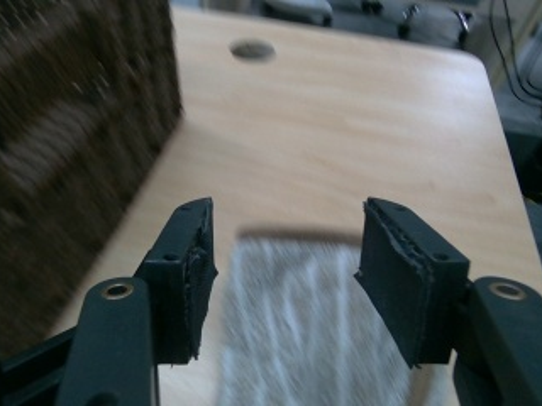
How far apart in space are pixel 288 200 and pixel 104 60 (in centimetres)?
14.0

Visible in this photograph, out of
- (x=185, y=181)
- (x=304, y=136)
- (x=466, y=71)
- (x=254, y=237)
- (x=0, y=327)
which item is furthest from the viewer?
(x=466, y=71)

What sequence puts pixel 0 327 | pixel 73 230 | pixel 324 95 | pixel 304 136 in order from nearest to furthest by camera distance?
1. pixel 0 327
2. pixel 73 230
3. pixel 304 136
4. pixel 324 95

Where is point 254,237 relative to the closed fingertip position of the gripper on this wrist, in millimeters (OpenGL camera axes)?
(-15, -15, -119)

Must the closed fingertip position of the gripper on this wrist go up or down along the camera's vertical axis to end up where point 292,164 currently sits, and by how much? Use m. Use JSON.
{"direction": "up", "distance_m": 0.035}

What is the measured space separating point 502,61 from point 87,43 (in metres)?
1.625

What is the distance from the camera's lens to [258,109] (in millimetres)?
327

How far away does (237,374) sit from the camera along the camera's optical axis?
0.580 ft

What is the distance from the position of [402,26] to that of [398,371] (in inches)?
79.02

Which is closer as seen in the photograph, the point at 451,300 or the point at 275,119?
the point at 451,300

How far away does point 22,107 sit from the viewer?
0.142 metres

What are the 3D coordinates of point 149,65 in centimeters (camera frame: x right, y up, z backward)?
(-7.9, 9.0, -23.7)

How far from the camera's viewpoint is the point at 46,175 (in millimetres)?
159

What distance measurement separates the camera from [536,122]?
1.401m

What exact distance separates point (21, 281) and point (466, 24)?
2.230 metres

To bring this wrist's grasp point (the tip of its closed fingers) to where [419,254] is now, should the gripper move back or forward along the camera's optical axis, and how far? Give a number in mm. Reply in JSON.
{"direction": "back", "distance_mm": 37}

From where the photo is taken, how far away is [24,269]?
0.157 metres

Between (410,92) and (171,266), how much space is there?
1.161ft

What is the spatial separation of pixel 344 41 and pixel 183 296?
0.429 m

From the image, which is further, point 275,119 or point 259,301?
point 275,119

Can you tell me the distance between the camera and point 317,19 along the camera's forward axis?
1.891 metres

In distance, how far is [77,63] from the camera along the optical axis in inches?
6.62

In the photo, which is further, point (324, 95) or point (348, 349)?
point (324, 95)

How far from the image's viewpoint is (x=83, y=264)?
0.201 m

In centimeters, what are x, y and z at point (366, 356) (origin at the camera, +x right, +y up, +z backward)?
(4.8, -7.8, -18.8)

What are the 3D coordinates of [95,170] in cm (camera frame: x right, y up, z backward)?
(-9.5, 1.8, -19.5)

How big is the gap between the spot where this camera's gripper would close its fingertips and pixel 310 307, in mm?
105
